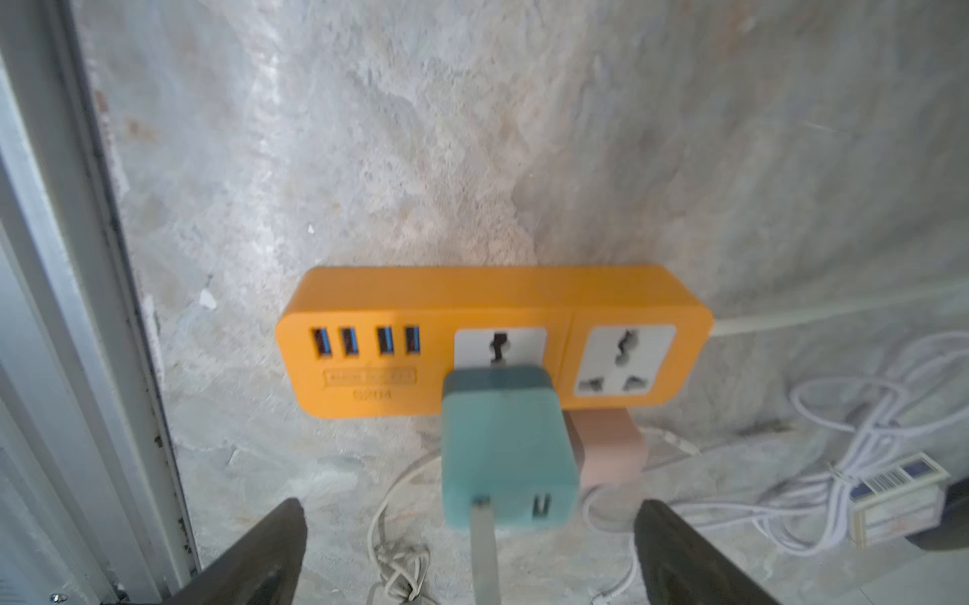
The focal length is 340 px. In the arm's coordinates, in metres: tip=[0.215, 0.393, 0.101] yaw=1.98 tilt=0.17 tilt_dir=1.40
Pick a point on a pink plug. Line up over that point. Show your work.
Pink plug: pixel (611, 445)
Going straight down, the gripper lands at: (471, 514)
Offset right in the image: about 0.065 m
Offset up in the image: about -0.024 m (measured in the arm's xy plane; from this camera angle, the point appears above the landing spot)
Image right, in the arm's axes = (cos(yaw), sin(yaw)) = (cos(1.98), sin(1.98)) = (-0.398, 0.917)
Image up, in the arm's axes = (-sin(yaw), cos(yaw)) = (-0.917, -0.398)
Move = offset right * image right + offset up * image up = 0.065 * (-0.398, 0.917) + (-0.024) * (-0.917, -0.398) = (-0.004, 0.069) m
Target = tip + move = (0.215, 0.393) + (-0.004, 0.069) = (0.211, 0.462) m
Length of the move = sqrt((-0.004)^2 + 0.069^2) = 0.069 m
Lined up before the move (within 0.02 m)? 0.069 >= 0.02, so no
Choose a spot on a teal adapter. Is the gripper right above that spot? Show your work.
Teal adapter: pixel (506, 445)
Going straight down, the gripper lands at: (471, 514)
Offset right in the image: about 0.013 m
Offset up in the image: about 0.009 m
Image right, in the arm's axes = (cos(yaw), sin(yaw)) = (cos(1.98), sin(1.98)) = (-0.398, 0.917)
Image up, in the arm's axes = (-sin(yaw), cos(yaw)) = (-0.917, -0.398)
Move = offset right * image right + offset up * image up = 0.013 * (-0.398, 0.917) + 0.009 * (-0.917, -0.398) = (-0.013, 0.008) m
Target = tip + move = (0.215, 0.393) + (-0.013, 0.008) = (0.202, 0.401) m
Length of the move = sqrt((-0.013)^2 + 0.008^2) = 0.015 m
Lined up (within 0.02 m)? 0.015 < 0.02, so yes
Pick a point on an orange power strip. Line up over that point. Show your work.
Orange power strip: pixel (492, 341)
Going straight down, the gripper lands at: (471, 514)
Offset right in the image: about 0.015 m
Offset up in the image: about 0.021 m
Image right, in the arm's axes = (cos(yaw), sin(yaw)) = (cos(1.98), sin(1.98)) = (-0.398, 0.917)
Image up, in the arm's axes = (-sin(yaw), cos(yaw)) = (-0.917, -0.398)
Move = offset right * image right + offset up * image up = 0.015 * (-0.398, 0.917) + 0.021 * (-0.917, -0.398) = (-0.025, 0.005) m
Target = tip + move = (0.215, 0.393) + (-0.025, 0.005) = (0.190, 0.398) m
Length of the move = sqrt((-0.025)^2 + 0.005^2) = 0.025 m
Lined up before the move (within 0.02 m)? 0.025 >= 0.02, so no
